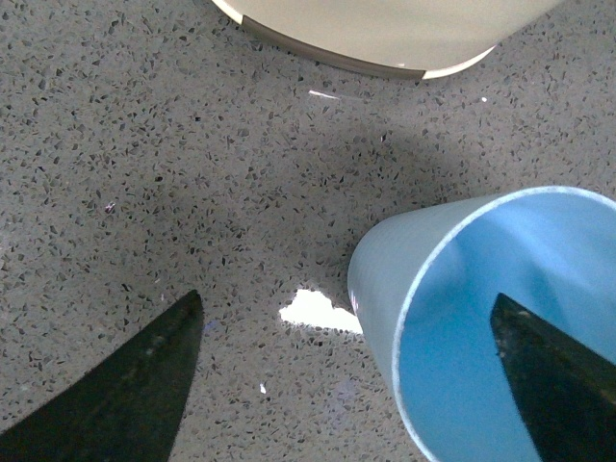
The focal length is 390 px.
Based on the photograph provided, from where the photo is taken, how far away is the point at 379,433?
174 mm

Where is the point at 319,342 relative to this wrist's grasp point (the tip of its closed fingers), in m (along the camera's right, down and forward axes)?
(-0.005, 0.027, 0.064)

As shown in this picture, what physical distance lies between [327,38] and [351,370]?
0.434ft

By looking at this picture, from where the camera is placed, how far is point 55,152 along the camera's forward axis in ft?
0.468

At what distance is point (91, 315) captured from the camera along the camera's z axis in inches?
5.88

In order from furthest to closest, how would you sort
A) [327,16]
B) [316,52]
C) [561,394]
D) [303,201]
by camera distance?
[303,201]
[316,52]
[327,16]
[561,394]

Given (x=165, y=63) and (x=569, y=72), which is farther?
(x=569, y=72)

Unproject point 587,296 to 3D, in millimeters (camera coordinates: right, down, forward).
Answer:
(83, 18, 112)

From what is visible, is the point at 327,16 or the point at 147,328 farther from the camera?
the point at 327,16

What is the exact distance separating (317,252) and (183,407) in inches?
3.38

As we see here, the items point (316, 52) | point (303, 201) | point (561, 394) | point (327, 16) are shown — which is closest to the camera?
point (561, 394)

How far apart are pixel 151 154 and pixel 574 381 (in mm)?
148

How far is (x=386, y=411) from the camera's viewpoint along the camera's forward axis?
0.174 m

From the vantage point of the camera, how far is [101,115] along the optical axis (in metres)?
0.145

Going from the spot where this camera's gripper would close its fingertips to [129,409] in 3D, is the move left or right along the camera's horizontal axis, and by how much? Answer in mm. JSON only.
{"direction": "left", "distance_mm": 42}

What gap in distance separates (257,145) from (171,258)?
0.057 metres

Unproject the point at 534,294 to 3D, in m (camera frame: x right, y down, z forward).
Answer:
(0.079, 0.020, 0.133)

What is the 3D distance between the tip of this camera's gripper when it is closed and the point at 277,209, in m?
0.068

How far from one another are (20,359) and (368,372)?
14.0 centimetres

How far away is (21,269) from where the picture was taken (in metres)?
0.143

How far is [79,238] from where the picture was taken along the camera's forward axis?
146 millimetres

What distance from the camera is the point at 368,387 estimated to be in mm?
171

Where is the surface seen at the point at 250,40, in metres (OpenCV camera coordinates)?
(-0.023, -0.078, 0.153)

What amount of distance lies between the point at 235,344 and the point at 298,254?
0.046m

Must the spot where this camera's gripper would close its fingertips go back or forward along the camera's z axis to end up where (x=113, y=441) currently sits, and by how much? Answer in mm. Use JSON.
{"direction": "back", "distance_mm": 39}

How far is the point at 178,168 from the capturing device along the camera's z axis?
5.94 inches

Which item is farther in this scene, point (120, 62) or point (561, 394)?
point (120, 62)
